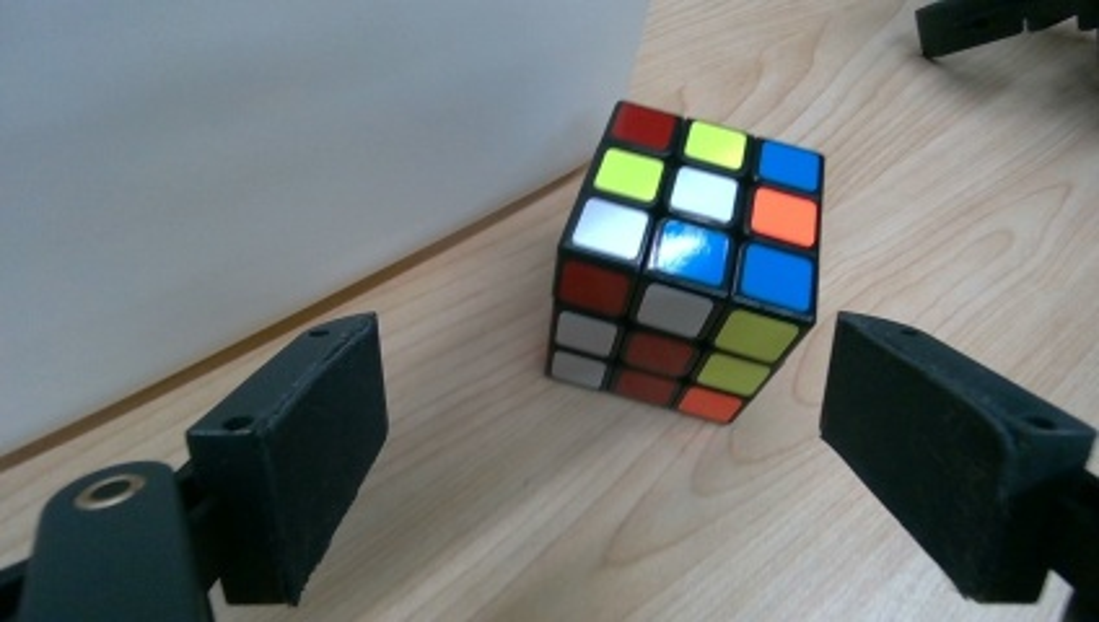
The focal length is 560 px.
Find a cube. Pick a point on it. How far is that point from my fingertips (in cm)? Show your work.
Where the fingertips would meet: at (597, 348), depth ≈ 11.4 cm
Cube: at (690, 260), depth ≈ 12.1 cm
Ahead = object depth - fingertip depth = 12.1 - 11.4 = 0.7 cm
Right of the fingertips ≈ 2.1 cm
Down from the fingertips ≈ -1.8 cm
Distance = sqrt(ahead^2 + right^2 + down^2) = sqrt(0.7^2 + 2.1^2 + (-1.8)^2) = 2.9 cm
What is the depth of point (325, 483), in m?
0.076
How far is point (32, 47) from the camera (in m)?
0.076
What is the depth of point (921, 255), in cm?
20.4
